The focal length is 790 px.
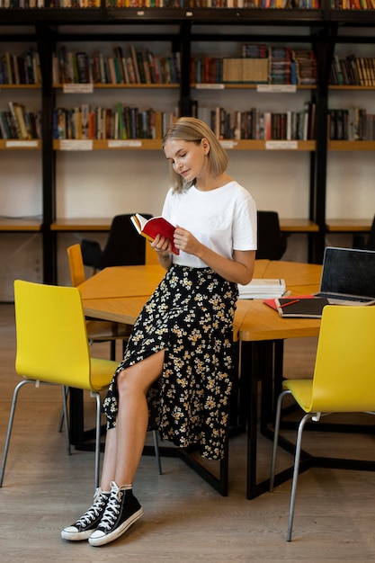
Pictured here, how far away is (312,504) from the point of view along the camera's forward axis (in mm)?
3010

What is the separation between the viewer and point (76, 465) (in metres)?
3.39

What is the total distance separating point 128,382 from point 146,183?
4264 mm

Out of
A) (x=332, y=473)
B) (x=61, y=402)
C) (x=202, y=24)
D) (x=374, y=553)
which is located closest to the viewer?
(x=374, y=553)

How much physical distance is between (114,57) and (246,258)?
3979mm

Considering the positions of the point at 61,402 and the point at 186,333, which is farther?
the point at 61,402

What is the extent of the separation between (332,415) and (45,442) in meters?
1.44

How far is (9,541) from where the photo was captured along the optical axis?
2.69 meters

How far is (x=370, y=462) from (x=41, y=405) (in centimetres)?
179

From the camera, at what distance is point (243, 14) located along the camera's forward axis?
6004 mm

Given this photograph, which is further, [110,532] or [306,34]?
[306,34]

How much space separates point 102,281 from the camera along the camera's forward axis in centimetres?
391

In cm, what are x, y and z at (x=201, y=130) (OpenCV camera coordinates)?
(5, -56, 294)

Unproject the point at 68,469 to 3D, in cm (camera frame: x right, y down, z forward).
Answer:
(-50, 79, 333)

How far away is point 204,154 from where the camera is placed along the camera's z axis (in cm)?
298

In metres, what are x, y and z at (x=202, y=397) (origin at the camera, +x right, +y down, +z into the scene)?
(0.06, 0.43, 2.91)

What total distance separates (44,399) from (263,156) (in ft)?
11.1

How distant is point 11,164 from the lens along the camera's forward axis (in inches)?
269

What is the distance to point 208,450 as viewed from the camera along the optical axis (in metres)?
2.91

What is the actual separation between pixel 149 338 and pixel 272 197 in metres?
4.22

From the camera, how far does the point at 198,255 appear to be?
2.84m

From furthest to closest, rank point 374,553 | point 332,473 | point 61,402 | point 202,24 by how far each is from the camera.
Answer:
point 202,24 → point 61,402 → point 332,473 → point 374,553

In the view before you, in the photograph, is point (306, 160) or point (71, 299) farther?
point (306, 160)
